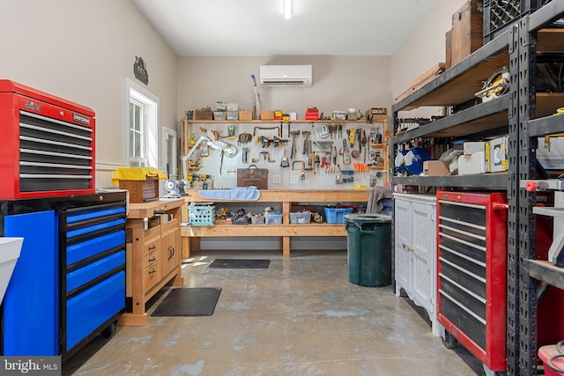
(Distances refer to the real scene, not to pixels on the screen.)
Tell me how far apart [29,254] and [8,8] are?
5.28 ft

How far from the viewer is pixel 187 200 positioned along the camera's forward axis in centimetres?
489

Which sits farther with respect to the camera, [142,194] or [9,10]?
[142,194]

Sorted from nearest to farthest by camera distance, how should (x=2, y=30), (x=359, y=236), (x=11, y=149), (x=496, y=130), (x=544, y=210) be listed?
1. (x=544, y=210)
2. (x=11, y=149)
3. (x=2, y=30)
4. (x=496, y=130)
5. (x=359, y=236)

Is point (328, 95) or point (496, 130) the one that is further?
point (328, 95)

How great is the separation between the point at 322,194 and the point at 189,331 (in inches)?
111

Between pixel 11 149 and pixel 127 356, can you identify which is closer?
pixel 11 149

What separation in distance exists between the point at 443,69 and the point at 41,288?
9.62ft

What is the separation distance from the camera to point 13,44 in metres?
2.13

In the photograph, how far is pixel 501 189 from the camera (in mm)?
2201

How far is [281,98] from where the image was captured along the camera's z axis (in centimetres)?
558

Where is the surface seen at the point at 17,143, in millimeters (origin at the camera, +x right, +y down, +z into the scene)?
(-1254, -209, 1576)

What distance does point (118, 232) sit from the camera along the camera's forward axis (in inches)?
94.6

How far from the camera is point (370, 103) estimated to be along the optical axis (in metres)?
5.57

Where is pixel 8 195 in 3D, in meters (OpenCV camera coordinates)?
(-1.27, 0.03, 1.55)

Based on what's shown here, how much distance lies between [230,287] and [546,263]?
9.13ft

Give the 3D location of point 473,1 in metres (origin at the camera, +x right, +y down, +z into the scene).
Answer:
(1.22, -1.19, 2.12)

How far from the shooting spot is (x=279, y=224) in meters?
4.86

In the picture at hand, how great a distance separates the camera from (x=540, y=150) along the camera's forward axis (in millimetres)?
1824

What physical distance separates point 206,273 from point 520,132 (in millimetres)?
3486

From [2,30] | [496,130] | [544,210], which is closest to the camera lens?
[544,210]

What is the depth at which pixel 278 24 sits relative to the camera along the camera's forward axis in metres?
4.38

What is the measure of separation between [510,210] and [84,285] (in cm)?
237
